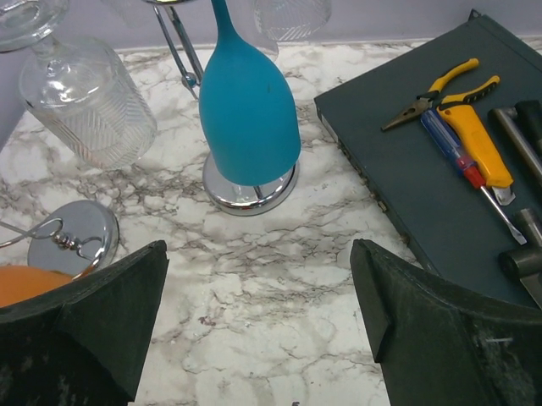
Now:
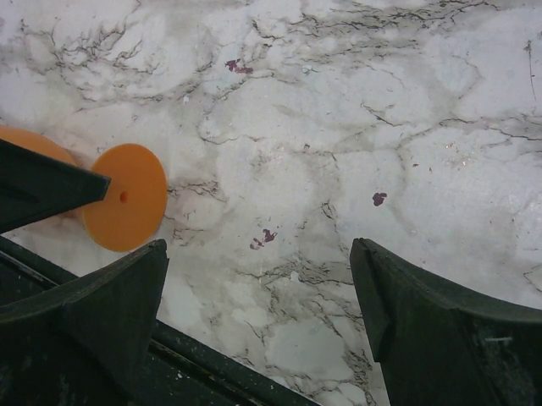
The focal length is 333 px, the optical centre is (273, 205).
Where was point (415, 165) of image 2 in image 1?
[312, 382]
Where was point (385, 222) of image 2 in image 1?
out of view
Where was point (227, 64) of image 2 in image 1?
[199, 319]
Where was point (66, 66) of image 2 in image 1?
hidden
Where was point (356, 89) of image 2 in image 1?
[275, 336]
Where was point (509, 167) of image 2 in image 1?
[357, 381]
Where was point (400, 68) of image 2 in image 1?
[297, 324]
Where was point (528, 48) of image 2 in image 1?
[354, 315]
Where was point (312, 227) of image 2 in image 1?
out of view
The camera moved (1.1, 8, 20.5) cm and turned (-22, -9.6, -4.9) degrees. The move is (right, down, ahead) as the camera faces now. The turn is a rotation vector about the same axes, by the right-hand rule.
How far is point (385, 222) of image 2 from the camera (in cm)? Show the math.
Same point in image 1: out of view, so can't triangulate
Depth ~ 21.0 cm
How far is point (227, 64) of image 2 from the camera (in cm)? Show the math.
Same point in image 1: (199, 319)
Lens distortion: small
Without the rotation = (199, 319) rotated by (22, 9.6, 4.9) degrees = (255, 182)
Shift in y = 182 - 64 = 118 px
Pixels from centre = 182 - 205 = -23 px
Depth = (focal length * move down - pixels from centre * move ahead) / shift = (333 * 8 - (-23) * 20.5) / 118 = (2664 - (-471.5)) / 118 = 3135.5 / 118 = 26.6 cm
